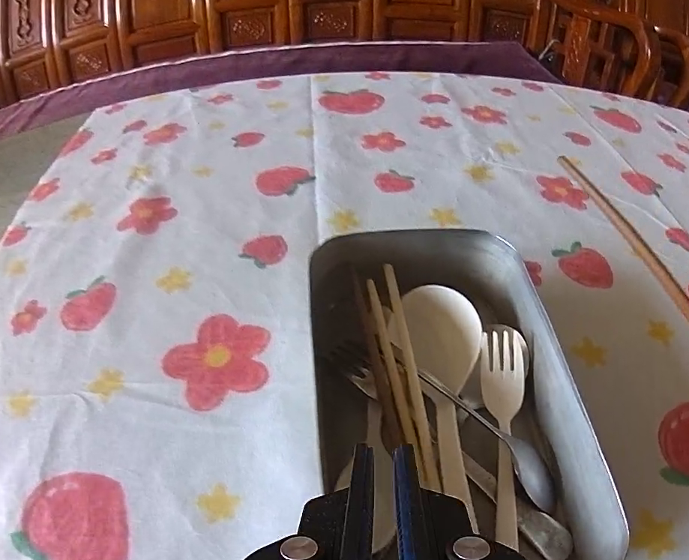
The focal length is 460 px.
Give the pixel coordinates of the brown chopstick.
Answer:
[687,306]

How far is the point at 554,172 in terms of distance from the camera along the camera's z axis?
1.413 feet

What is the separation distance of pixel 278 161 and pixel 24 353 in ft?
0.94

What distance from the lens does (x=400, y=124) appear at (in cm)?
49.5

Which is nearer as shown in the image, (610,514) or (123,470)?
(610,514)

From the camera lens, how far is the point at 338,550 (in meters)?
0.08

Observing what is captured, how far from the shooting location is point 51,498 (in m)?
0.20

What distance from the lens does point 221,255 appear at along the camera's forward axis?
0.34 meters

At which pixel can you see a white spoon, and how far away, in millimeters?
(444, 319), 255 millimeters

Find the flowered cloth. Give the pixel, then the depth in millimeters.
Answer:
(160, 282), 324 millimeters

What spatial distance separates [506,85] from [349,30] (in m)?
0.69

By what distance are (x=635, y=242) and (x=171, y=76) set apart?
1039mm

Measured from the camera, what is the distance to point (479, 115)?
521 millimetres

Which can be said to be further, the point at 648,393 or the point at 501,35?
the point at 501,35

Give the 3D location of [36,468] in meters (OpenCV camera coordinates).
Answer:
(-0.192, 0.105, 0.219)

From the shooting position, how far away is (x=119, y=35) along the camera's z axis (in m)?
1.07

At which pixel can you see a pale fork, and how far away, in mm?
[506, 374], 238 mm

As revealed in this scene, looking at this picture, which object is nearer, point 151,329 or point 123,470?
point 123,470

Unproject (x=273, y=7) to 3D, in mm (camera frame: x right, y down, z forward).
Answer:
(-204, -743, 1083)

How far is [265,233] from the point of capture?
358mm

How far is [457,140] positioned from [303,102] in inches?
7.86

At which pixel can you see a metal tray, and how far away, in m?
[573, 403], 0.190 m
